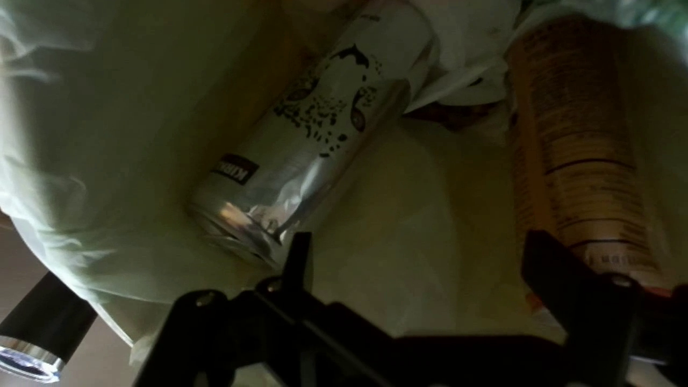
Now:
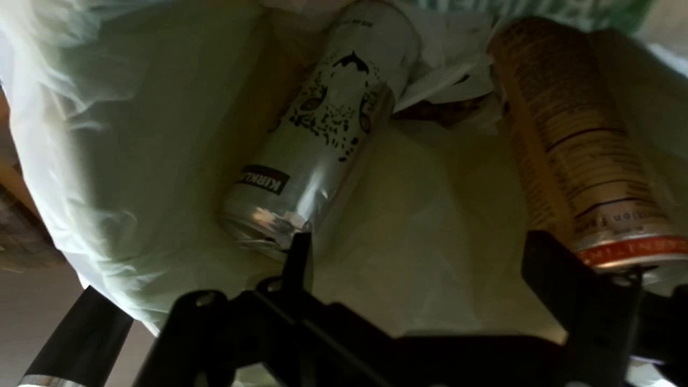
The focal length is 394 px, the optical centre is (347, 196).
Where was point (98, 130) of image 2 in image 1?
[44, 82]
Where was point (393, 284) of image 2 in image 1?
[370, 291]
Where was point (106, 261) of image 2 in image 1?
[48, 231]
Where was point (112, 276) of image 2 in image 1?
[54, 248]
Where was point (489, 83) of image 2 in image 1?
[502, 90]
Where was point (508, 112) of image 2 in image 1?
[517, 120]
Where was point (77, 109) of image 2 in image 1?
[16, 53]
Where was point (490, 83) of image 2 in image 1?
[503, 90]
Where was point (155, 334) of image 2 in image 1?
[102, 317]
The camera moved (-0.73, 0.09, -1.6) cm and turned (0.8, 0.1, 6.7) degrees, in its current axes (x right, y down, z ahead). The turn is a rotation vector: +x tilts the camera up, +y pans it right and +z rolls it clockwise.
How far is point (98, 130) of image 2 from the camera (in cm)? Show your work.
Same point in image 1: (44, 82)
Lens distortion: small
Corrected for the turn = (44, 82) rotated by (-0.8, -0.1, -6.7) degrees = (33, 124)
Parallax in x = 33 − 98 = -65 px
Pixels from centre = 33 − 347 = -314 px
Depth = (focal length × move right − pixels from centre × move ahead) / parallax = (394 × (-0.73) − (-314) × (-1.6)) / (-65) = (-287.62 − 502.4) / (-65) = -790.02 / (-65) = 12.2 cm
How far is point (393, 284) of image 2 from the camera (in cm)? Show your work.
Same point in image 1: (370, 291)
Lens distortion: small
Corrected for the turn = (370, 291) rotated by (-0.8, -0.1, -6.7) degrees = (381, 294)
Parallax in x = 381 − 393 = -12 px
Pixels from centre = 381 − 347 = 34 px
Depth = (focal length × move right − pixels from centre × move ahead) / parallax = (394 × (-0.73) − 34 × (-1.6)) / (-12) = (-287.62 − (-54.4)) / (-12) = -233.22 / (-12) = 19.4 cm
